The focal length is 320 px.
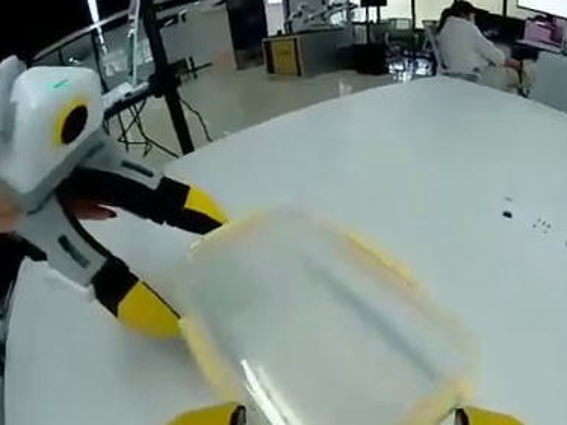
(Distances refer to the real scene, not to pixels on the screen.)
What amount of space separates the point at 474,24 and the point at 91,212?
216.2cm

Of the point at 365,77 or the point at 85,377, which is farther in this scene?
the point at 365,77

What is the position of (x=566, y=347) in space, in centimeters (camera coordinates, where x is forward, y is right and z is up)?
(14.7, 20.3, -9.4)

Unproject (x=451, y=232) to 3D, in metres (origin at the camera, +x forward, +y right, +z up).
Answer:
(0.275, 0.160, -0.016)

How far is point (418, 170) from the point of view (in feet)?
1.252

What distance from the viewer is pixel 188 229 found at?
234 millimetres

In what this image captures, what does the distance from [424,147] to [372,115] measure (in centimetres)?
17.4

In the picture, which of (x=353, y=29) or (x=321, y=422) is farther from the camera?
(x=353, y=29)

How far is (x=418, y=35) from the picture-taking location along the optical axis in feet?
12.900

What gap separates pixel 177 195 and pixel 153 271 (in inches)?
5.09

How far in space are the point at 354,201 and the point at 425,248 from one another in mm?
104

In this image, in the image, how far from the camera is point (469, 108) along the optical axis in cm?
58.4

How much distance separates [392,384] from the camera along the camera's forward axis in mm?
153

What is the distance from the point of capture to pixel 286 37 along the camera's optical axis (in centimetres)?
404.1

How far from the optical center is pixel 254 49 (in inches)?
210.54

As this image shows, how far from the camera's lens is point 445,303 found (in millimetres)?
211

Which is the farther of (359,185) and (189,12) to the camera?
(189,12)

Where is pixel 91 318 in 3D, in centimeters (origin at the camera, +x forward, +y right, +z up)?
(27.7, -20.6, -9.9)

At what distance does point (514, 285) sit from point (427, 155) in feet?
0.825

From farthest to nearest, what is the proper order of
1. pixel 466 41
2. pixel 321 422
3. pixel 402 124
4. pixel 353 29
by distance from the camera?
pixel 353 29
pixel 466 41
pixel 402 124
pixel 321 422

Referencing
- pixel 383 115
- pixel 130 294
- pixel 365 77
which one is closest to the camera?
pixel 130 294

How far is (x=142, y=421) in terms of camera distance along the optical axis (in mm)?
180

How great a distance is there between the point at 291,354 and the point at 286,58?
4701 millimetres
